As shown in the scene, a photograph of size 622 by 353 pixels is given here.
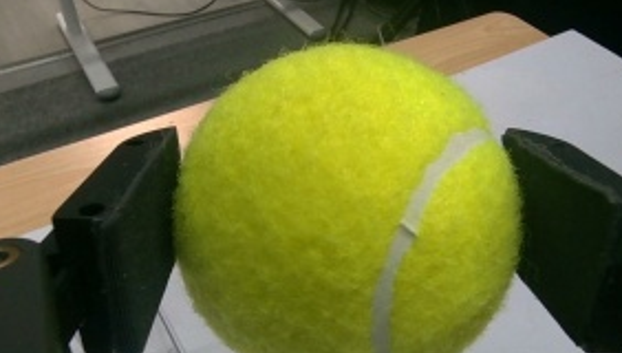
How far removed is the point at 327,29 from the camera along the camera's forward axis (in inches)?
74.07

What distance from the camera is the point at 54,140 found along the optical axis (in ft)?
4.341

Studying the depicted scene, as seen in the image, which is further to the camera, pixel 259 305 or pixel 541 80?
pixel 541 80

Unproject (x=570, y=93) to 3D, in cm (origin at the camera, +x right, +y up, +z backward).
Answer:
(27.1, 8.6, -50.6)

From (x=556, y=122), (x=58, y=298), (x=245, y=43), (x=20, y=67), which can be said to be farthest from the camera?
(x=245, y=43)

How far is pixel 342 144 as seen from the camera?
7.9 cm

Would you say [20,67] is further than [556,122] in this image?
Yes

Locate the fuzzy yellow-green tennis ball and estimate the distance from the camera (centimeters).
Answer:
[349, 212], 7.7 centimeters

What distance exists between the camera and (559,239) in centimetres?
9.0

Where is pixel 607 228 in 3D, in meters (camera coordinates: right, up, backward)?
(0.048, -0.008, -0.077)

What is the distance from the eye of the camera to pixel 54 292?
70 mm

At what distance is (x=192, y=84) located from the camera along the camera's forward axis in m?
1.567

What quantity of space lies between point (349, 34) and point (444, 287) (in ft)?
6.191

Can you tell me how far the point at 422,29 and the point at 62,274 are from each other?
169.2 centimetres

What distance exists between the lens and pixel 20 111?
1.392 meters

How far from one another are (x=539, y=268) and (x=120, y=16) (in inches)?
78.07

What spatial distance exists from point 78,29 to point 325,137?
1801 millimetres

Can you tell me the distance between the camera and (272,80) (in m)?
0.089
